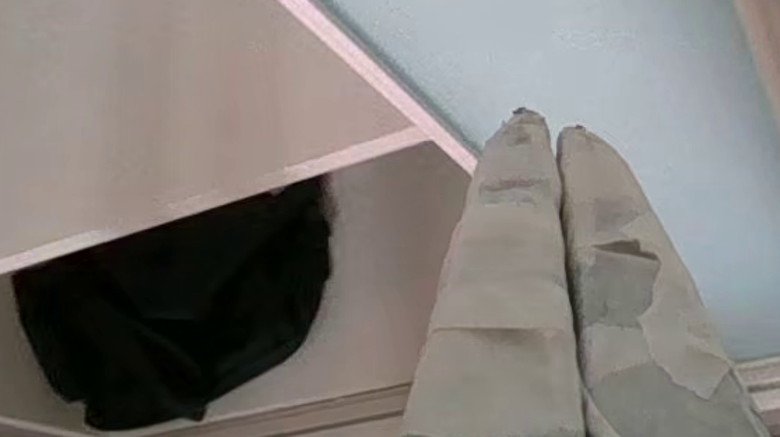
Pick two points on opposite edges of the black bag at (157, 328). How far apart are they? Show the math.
Physical span ≈ 35.0 cm
Endpoints: (42, 365), (328, 274)
Span in the image = sqrt((328 - 42)^2 + (365 - 274)^2) = 300 px
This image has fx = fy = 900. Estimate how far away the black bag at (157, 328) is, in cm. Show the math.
Depth = focal length * physical span / span in the image = 900 * 35.0 / 300 = 105.0 cm
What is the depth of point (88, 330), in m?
1.02
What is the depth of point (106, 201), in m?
0.61
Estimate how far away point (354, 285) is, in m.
1.06
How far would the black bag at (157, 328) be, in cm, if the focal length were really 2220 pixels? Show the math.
Depth = focal length * physical span / span in the image = 2220 * 35.0 / 300 = 259.0 cm
